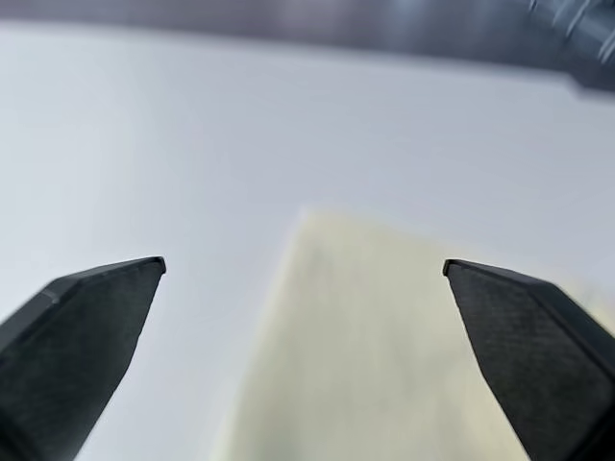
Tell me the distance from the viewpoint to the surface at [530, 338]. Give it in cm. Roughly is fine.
6cm
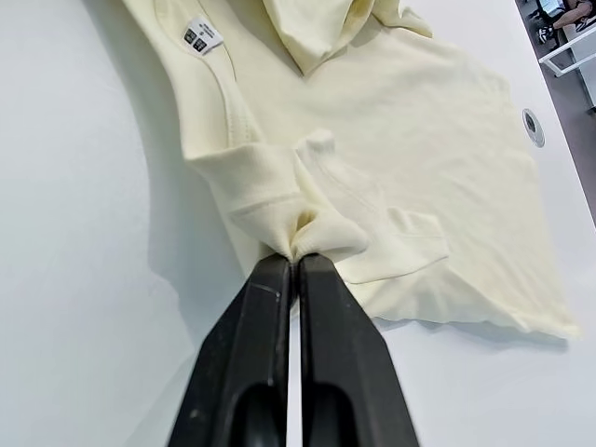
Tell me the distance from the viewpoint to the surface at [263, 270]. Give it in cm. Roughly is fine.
8cm
